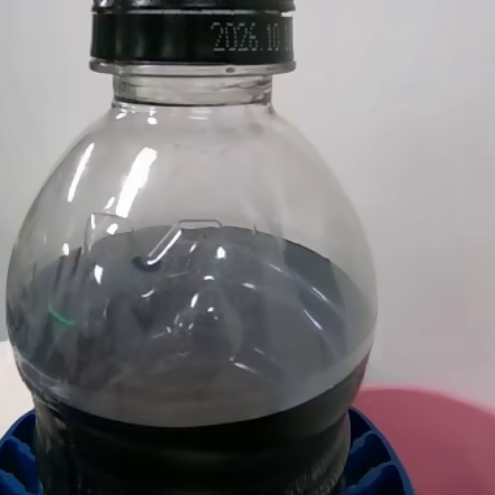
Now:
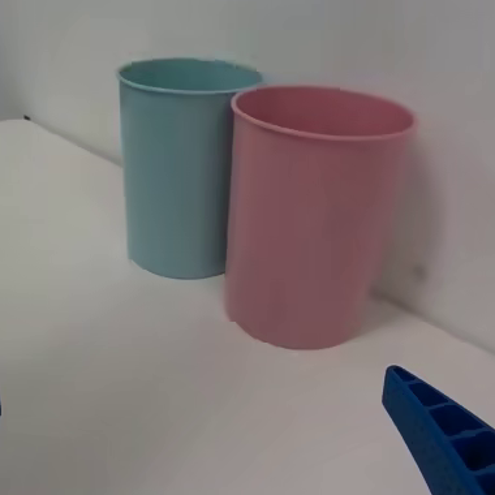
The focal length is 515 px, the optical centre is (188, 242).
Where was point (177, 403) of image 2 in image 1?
out of view
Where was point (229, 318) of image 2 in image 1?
out of view
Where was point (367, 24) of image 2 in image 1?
[467, 311]
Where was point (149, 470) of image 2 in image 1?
out of view
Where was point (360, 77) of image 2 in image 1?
[462, 373]
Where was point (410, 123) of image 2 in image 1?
out of view
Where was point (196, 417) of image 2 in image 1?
out of view
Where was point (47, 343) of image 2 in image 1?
out of view
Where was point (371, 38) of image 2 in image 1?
[474, 330]
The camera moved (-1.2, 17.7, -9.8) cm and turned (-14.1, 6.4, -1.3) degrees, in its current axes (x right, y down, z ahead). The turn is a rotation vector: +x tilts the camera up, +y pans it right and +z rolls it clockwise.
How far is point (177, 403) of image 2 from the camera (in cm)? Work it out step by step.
Same point in image 1: out of view, so can't triangulate
Estimated depth ≈ 44.4 cm
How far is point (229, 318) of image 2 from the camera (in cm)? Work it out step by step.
Same point in image 1: out of view, so can't triangulate
Estimated depth ≈ 54.5 cm
